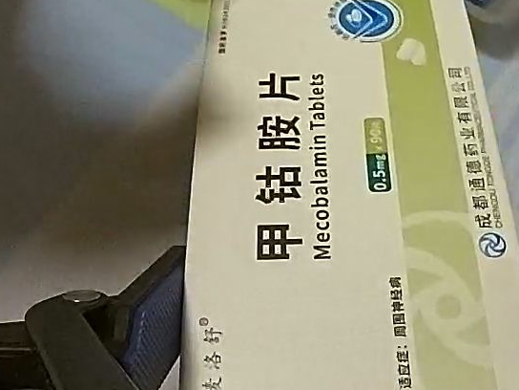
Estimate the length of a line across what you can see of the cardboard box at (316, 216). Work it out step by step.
Actual size ~ 6.0 cm
Opposite edges: (189, 219), (511, 213)
Size in pixels = sqrt((511 - 189)**2 + (219 - 213)**2) = 322 px
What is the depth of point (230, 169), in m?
0.136
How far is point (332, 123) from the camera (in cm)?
14.2
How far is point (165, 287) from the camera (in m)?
0.114
